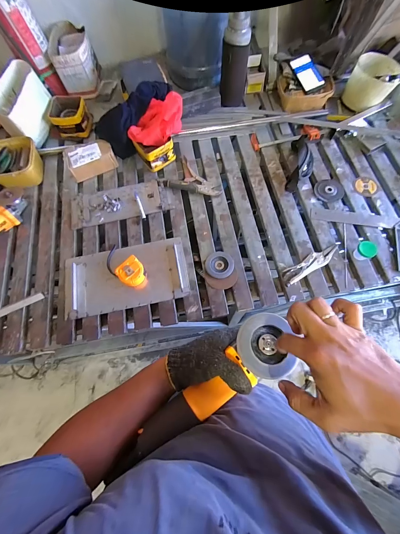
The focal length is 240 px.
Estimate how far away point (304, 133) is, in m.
0.892
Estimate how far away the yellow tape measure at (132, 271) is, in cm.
74.1
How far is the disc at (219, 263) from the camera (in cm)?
75.3
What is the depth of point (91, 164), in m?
0.851
